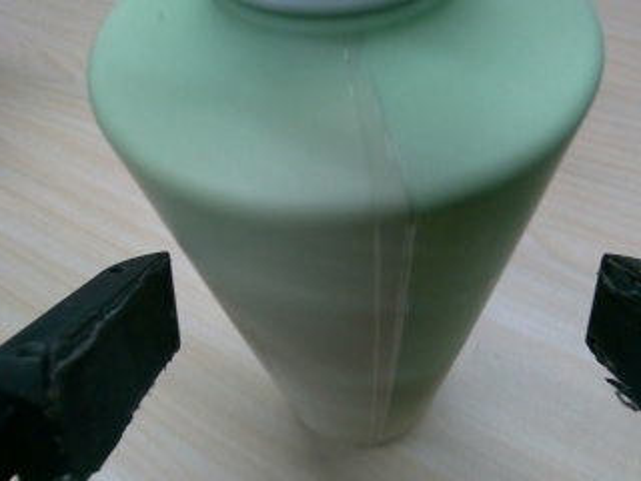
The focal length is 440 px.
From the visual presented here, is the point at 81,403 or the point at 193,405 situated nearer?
the point at 81,403

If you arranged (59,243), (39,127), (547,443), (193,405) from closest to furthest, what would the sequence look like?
(547,443) < (193,405) < (59,243) < (39,127)

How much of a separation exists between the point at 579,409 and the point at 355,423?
11.4 centimetres

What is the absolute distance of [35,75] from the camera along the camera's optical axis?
38.7 cm

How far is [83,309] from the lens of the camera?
70 millimetres

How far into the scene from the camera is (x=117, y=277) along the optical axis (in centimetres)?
8.0

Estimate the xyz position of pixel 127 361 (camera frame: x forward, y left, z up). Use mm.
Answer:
(75, 32, -20)

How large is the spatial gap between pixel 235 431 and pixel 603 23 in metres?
0.42

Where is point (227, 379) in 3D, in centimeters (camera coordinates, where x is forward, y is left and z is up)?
(22.1, 4.6, -7.0)

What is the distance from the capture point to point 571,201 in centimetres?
26.1

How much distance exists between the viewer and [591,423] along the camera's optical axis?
192 mm

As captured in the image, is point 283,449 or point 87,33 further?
point 87,33

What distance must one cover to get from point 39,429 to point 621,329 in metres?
0.10

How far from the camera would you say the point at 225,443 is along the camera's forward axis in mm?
204

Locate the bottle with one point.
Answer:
(341, 201)

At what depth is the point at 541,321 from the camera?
22.1 cm

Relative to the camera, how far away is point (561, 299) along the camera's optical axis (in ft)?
0.74

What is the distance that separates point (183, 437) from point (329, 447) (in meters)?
0.07
